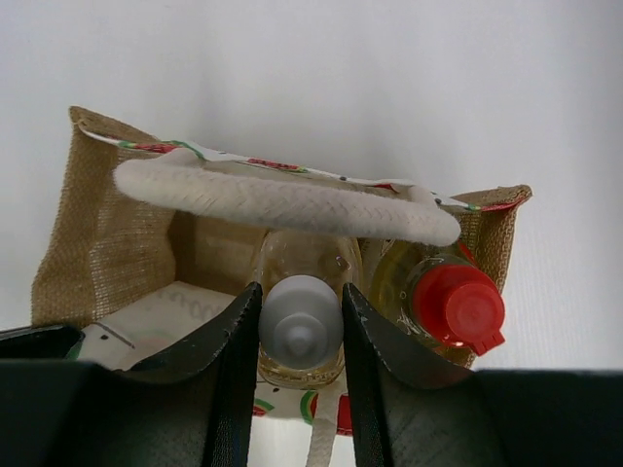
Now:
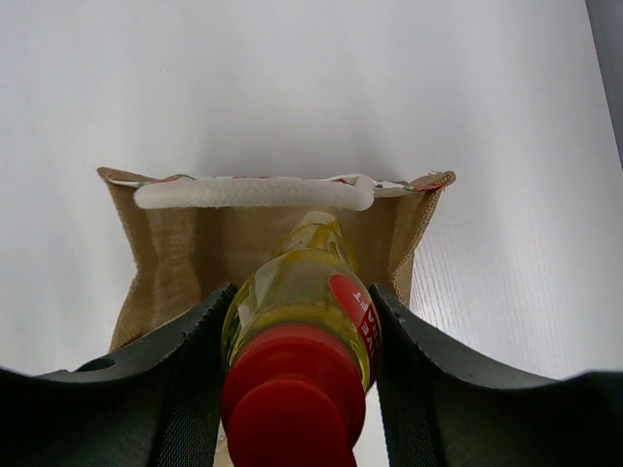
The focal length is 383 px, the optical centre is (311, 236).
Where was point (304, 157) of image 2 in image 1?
[311, 123]
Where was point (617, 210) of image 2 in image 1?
out of view
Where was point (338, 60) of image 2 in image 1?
[356, 15]
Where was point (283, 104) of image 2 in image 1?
[290, 59]
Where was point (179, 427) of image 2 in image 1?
on the gripper
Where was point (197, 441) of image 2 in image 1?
on the gripper
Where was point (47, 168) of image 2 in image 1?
out of view
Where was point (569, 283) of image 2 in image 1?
[596, 284]
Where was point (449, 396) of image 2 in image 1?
on the gripper
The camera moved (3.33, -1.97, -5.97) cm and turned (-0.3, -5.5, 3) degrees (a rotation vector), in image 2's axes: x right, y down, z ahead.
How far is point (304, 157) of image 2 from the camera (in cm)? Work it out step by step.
Match in image 1: (311, 123)
Lens distortion: small
Corrected for the turn = (311, 123) rotated by (0.3, 5.5, -3) degrees = (342, 120)
Parallax in x = 342 - 304 = 38 px
Pixels from centre = 342 - 311 = 31 px
Depth = (focal length * move right - pixels from centre * move ahead) / parallax = (383 * 3.33 - 31 * (-5.97)) / 38 = (1275.39 - (-185.07)) / 38 = 1460.46 / 38 = 38.4 cm
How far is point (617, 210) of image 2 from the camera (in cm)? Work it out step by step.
Match in image 1: out of view, so can't triangulate
Estimated depth ~ 36.5 cm
